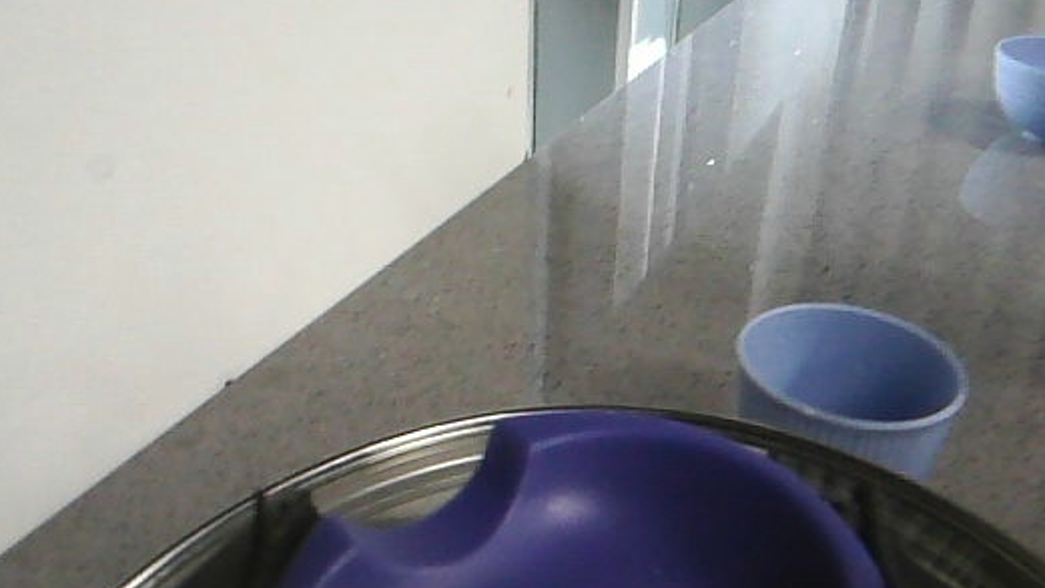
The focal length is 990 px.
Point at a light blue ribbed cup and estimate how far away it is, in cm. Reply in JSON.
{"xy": [845, 376], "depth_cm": 41.3}
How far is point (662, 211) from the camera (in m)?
0.71
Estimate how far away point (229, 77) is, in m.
0.44
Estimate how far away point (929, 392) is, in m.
0.38
